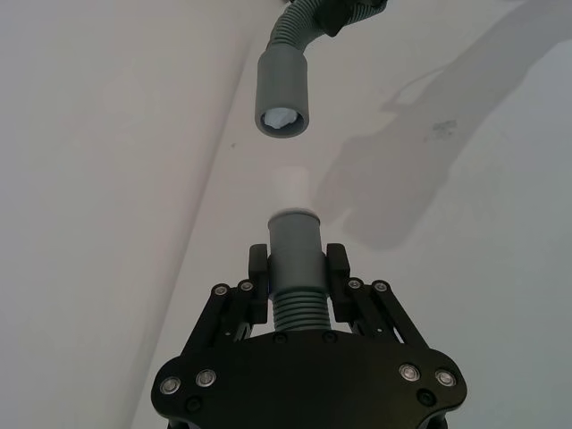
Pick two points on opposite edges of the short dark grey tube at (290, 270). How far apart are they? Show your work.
Real span ≈ 2.5 cm
Endpoints: (269, 272), (325, 267)
Span in pixels = √((325 - 269)² + (272 - 267)²) = 56 px
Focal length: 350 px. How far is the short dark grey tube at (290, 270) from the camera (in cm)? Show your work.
Depth = focal length × real span / span in pixels = 350 × 2.5 / 56 = 15.6 cm
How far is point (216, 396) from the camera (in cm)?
9.5
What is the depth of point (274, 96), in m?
0.176
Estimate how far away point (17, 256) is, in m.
0.308
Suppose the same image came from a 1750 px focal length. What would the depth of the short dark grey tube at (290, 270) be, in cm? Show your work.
Depth = focal length × real span / span in pixels = 1750 × 2.5 / 56 = 78.1 cm
